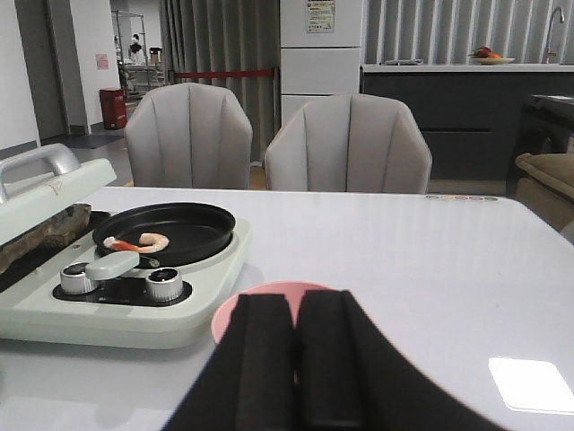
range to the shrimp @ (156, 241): 52.2 cm
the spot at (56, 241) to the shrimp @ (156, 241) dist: 11.3 cm
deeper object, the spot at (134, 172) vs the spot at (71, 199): the spot at (134, 172)
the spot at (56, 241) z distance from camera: 51.4 cm
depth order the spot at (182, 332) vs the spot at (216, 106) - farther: the spot at (216, 106)
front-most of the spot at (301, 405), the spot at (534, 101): the spot at (301, 405)
